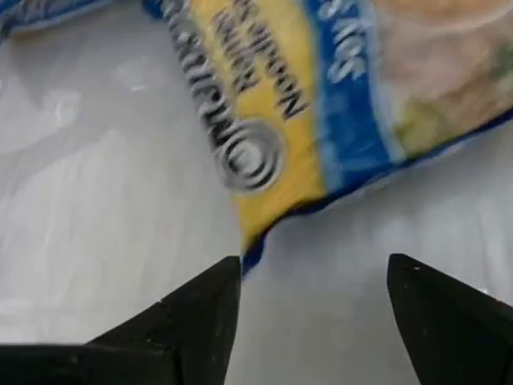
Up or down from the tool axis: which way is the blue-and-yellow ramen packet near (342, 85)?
up
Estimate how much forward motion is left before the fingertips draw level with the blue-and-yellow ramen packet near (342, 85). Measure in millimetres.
around 17 millimetres
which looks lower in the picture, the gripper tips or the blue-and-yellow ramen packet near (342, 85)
the gripper tips
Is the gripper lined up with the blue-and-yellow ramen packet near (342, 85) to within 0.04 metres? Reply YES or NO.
NO
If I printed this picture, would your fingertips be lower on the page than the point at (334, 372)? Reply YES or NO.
NO
